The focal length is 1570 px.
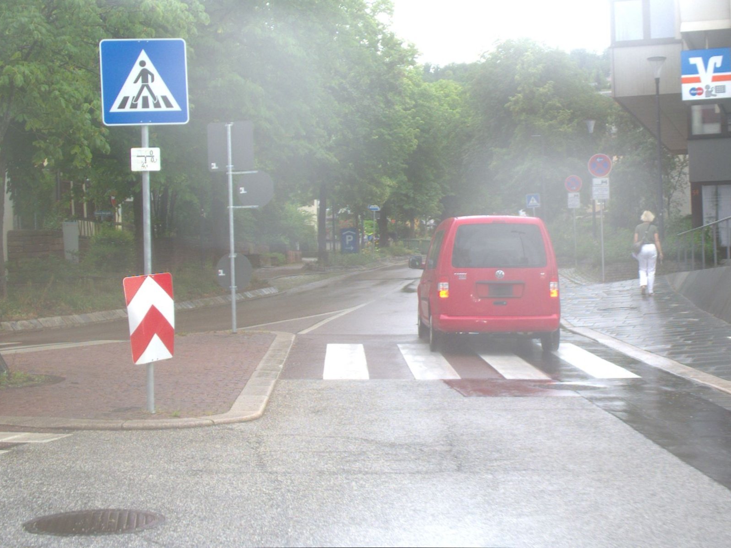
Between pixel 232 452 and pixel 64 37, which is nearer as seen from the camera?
pixel 232 452

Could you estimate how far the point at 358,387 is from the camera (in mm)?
16366

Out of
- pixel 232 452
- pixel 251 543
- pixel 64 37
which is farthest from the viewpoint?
pixel 64 37

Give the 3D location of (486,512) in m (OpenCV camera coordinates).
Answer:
(0.70, 1.36, 8.99)

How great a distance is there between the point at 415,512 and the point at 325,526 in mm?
577

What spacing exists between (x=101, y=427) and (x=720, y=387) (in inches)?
256

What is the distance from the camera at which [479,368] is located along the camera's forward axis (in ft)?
64.3

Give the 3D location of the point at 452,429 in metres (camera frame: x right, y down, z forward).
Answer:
(0.74, 1.30, 13.20)

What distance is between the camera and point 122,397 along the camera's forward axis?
1524 centimetres

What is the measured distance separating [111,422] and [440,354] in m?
8.07

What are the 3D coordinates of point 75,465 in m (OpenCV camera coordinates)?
(-2.03, 1.33, 10.94)

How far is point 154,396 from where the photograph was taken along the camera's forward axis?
49.9 ft

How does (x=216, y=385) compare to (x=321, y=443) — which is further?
(x=216, y=385)

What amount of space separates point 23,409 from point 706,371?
785 centimetres

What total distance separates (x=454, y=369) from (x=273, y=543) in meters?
10.5

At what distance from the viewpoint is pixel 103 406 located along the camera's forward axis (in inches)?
533

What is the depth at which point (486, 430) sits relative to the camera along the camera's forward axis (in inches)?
498

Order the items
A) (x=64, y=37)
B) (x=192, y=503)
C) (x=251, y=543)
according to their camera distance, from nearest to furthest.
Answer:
(x=251, y=543) < (x=192, y=503) < (x=64, y=37)

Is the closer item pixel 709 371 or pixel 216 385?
pixel 216 385

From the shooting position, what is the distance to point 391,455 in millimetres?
11496

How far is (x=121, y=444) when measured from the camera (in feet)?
43.3

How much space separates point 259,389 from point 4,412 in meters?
3.17

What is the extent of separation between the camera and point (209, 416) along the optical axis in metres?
13.4
